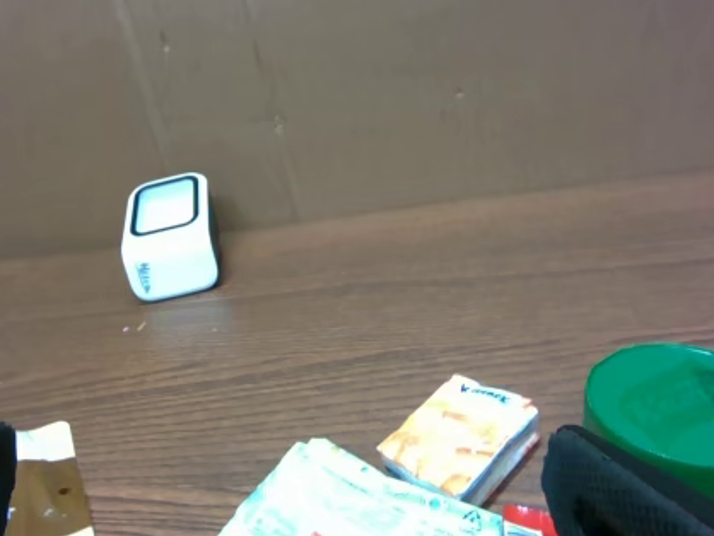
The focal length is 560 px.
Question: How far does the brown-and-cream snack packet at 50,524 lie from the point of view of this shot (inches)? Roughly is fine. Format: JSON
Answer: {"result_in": 13}

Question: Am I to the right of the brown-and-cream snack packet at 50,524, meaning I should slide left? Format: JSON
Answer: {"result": true}

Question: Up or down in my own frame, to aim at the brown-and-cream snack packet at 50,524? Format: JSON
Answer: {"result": "down"}

